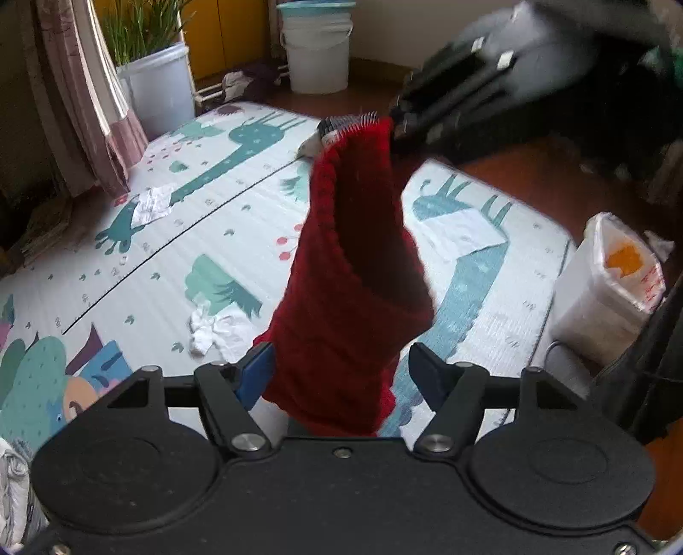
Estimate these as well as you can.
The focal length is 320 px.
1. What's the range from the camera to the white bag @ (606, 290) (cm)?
about 33.7 cm
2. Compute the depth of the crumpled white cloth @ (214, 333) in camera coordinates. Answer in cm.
about 50.6 cm
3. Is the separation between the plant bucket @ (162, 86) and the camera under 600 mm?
no
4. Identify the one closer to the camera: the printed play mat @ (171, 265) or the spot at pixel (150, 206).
the printed play mat @ (171, 265)
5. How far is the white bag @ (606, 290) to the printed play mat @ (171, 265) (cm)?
about 79.0 cm
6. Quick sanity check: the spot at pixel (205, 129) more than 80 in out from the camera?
no
